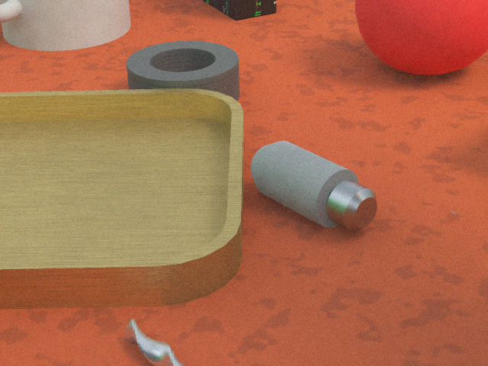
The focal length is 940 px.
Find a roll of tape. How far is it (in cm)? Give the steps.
Pixel: (185, 60)
Endpoints: (127, 60), (239, 72)
Size in the image = sqrt((239 - 127)^2 + (72 - 60)^2) = 113 px
Actual size: about 5.5 cm
Depth = focal length * actual size / size in the image = 940 * 5.5 / 113 = 45.8 cm
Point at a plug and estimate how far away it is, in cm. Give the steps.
Pixel: (313, 186)
Endpoints: (300, 214), (327, 160)
Size in the image = sqrt((327 - 300)^2 + (214 - 160)^2) = 60 px
Actual size: about 2.2 cm
Depth = focal length * actual size / size in the image = 940 * 2.2 / 60 = 34.5 cm
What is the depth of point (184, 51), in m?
0.469
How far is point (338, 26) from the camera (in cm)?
54.9
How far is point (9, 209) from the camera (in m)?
0.361
